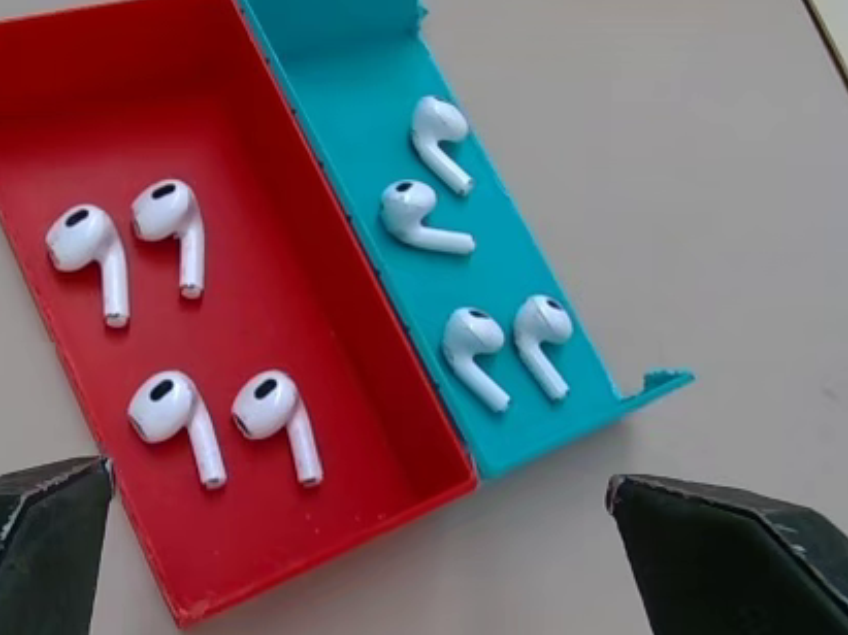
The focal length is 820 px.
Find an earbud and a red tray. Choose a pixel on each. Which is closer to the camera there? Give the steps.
Earbud: pixel (166, 405), depth ≈ 19.4 cm
Red tray: pixel (98, 102), depth ≈ 22.3 cm
Comparison: 19.4 < 22.3
Closer: earbud
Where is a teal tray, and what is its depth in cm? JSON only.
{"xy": [335, 29], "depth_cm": 24.8}
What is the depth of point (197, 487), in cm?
20.2
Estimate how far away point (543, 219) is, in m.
0.260
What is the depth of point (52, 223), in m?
0.213
